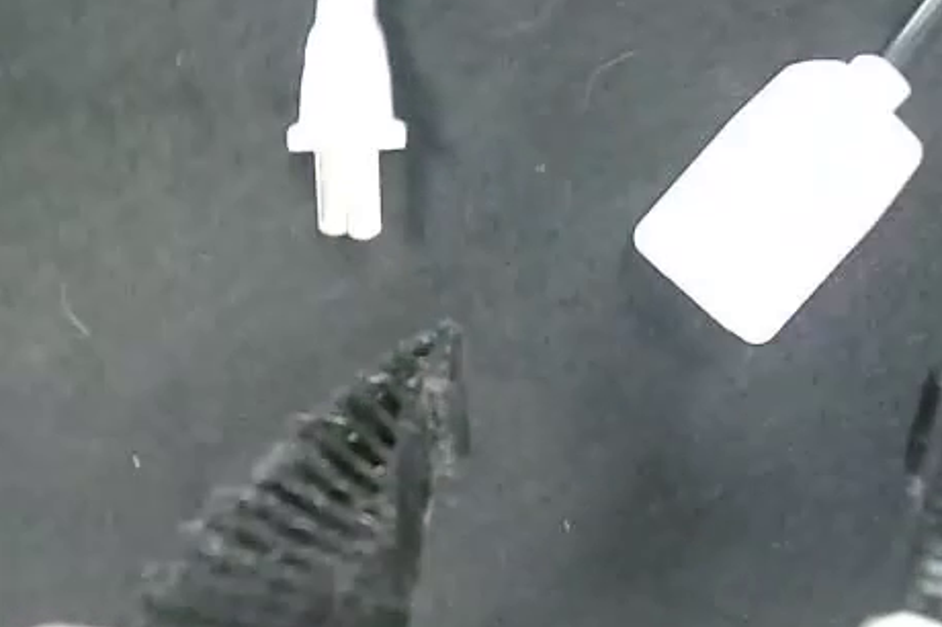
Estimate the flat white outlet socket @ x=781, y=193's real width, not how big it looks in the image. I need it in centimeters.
The flat white outlet socket @ x=781, y=193: about 3.4 centimeters.
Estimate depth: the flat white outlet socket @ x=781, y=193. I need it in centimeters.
It's about 17.5 centimeters away.
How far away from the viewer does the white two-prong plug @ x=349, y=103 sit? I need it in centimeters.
Roughly 17.0 centimeters from the viewpoint.
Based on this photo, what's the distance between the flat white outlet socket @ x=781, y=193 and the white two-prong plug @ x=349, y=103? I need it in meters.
Close to 0.082 meters.
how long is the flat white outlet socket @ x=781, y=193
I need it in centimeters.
Probably 6.2 centimeters.
